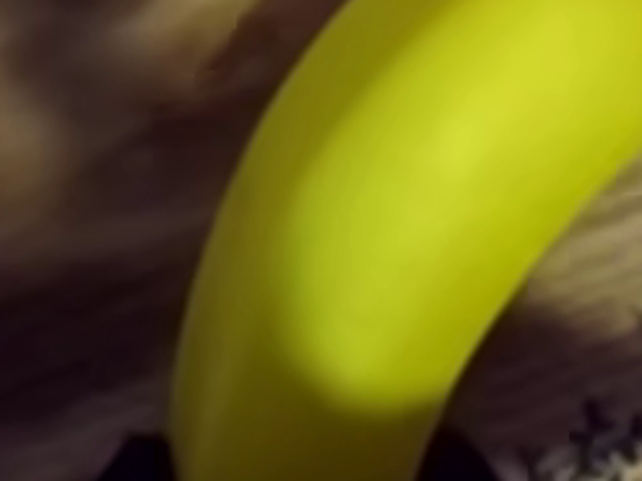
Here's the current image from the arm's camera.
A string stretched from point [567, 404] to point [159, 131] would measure 8 cm.
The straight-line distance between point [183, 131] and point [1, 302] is 4 cm.
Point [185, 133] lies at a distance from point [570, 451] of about 8 cm.
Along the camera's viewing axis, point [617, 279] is 16 cm out.
